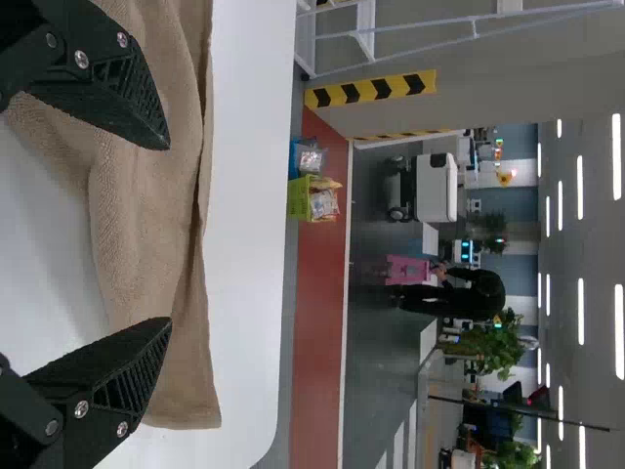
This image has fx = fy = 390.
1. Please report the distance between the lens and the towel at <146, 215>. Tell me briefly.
The range from the camera to the towel at <146, 215> is 0.3 m.
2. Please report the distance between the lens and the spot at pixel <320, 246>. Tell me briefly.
The range from the camera to the spot at pixel <320, 246> is 2.7 m.
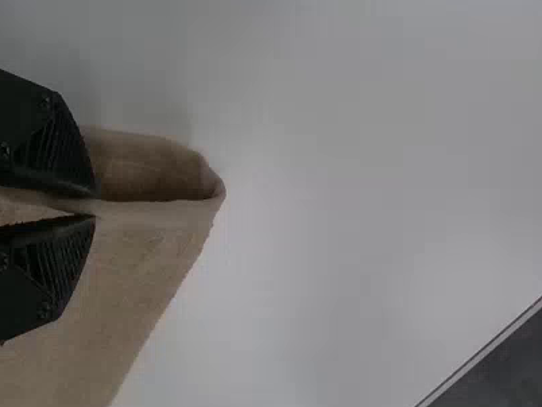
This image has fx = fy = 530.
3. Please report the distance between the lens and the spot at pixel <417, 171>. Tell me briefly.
The range from the camera to the spot at pixel <417, 171> is 0.3 m.
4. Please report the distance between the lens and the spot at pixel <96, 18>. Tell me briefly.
The range from the camera to the spot at pixel <96, 18> is 0.2 m.
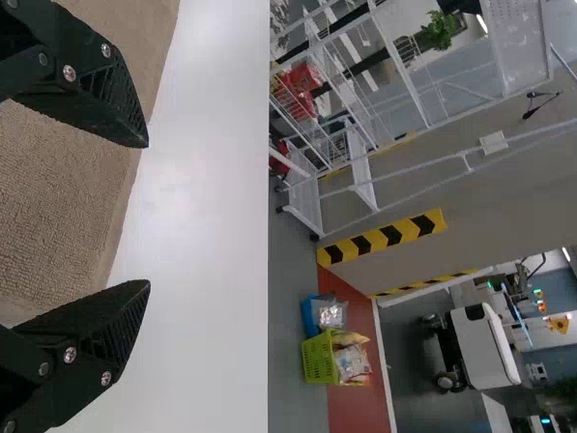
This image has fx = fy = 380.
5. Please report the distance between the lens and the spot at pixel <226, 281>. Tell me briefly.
The range from the camera to the spot at pixel <226, 281> is 0.4 m.
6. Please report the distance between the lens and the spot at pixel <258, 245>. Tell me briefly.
The range from the camera to the spot at pixel <258, 245> is 0.4 m.
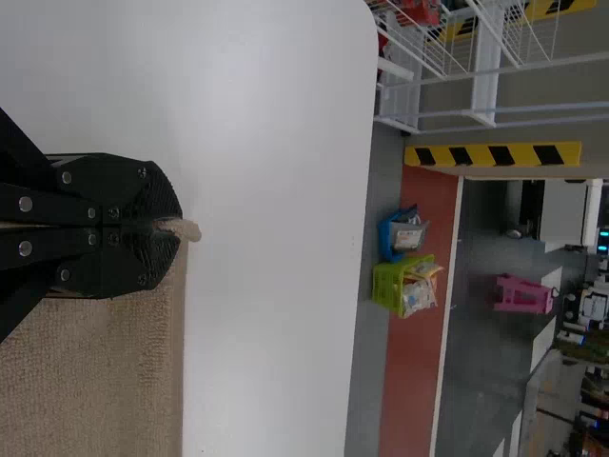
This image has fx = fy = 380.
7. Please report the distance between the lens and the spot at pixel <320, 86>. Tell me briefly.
The range from the camera to the spot at pixel <320, 86> is 0.3 m.
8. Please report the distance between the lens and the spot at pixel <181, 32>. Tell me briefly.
The range from the camera to the spot at pixel <181, 32> is 0.2 m.
